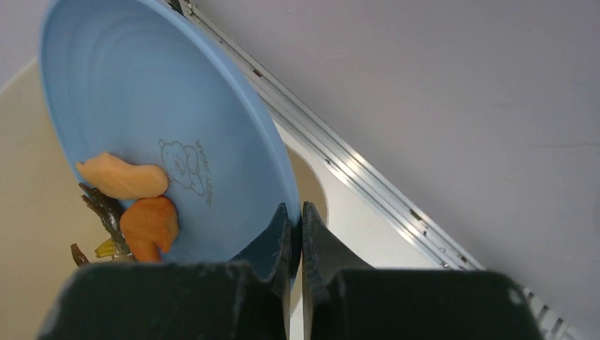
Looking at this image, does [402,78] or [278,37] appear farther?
[278,37]

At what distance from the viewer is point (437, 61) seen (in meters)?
0.258

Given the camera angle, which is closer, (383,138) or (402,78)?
(402,78)

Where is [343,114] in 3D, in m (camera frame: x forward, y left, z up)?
(0.443, -0.062, 0.085)

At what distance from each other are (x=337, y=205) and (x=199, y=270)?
435 millimetres

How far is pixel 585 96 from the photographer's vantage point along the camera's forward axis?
0.657 feet

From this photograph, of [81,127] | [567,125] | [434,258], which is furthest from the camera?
[434,258]

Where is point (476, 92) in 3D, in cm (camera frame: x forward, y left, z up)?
(25.6, -14.9, 6.8)

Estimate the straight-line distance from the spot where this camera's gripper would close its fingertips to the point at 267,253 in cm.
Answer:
6.6

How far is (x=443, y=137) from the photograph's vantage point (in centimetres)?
33.0

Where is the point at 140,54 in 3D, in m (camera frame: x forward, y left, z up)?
(0.152, 0.080, 0.060)

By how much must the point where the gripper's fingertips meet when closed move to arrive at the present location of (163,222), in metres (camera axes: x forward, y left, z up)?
(0.043, 0.086, -0.013)

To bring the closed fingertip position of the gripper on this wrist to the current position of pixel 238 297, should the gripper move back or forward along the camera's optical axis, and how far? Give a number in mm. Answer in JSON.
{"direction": "back", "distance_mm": 118}

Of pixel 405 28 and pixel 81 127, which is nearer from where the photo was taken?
pixel 81 127

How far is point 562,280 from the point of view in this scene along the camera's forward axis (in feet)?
1.262

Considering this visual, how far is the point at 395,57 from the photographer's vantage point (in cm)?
28.7

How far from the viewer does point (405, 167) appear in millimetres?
438

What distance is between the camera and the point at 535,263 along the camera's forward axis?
398 mm

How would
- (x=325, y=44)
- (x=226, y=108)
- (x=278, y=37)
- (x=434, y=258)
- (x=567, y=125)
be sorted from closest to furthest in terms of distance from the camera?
(x=226, y=108), (x=567, y=125), (x=325, y=44), (x=278, y=37), (x=434, y=258)

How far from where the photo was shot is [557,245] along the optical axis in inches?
13.37

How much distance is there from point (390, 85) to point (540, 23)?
0.484 ft

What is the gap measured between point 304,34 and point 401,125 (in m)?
0.159

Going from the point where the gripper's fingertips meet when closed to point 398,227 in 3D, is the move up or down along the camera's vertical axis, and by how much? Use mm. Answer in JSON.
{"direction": "down", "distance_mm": 67}

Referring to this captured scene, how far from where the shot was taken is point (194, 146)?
0.166m

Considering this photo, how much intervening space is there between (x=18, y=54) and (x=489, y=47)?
580mm

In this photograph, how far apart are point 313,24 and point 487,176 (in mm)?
253

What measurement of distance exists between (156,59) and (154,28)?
0.016 m
